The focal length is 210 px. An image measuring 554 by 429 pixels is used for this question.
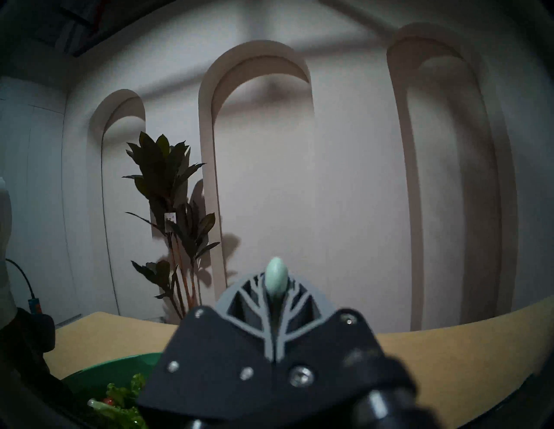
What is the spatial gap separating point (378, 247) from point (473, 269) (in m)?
0.800

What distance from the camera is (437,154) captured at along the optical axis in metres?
1.286

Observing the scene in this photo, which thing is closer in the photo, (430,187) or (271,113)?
(430,187)

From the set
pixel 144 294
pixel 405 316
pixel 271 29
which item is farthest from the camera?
pixel 144 294

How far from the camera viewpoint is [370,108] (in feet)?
3.937

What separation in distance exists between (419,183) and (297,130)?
0.912 metres

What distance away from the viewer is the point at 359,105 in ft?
3.983

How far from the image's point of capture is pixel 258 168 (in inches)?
61.36

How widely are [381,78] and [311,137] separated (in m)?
0.577

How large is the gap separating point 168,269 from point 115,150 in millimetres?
1462

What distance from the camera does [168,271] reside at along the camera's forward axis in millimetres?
1230

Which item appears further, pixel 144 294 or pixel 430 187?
pixel 144 294

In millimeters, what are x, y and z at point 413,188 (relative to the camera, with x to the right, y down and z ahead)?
(931, -178, 1333)

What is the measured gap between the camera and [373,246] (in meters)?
1.231

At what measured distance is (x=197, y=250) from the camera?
143.7 cm

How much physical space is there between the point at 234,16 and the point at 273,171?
1238 mm

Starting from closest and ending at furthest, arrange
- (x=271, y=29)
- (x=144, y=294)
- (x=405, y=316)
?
(x=405, y=316)
(x=271, y=29)
(x=144, y=294)

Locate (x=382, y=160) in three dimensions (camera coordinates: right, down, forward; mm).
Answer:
(640, -323, 1199)

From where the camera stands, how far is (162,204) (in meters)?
1.293

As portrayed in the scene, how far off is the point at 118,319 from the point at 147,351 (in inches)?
8.11

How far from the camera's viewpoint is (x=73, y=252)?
70.94 inches

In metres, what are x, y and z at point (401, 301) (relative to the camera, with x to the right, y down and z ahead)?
(0.777, 0.530, 1.203)

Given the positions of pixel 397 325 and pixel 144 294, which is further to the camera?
pixel 144 294
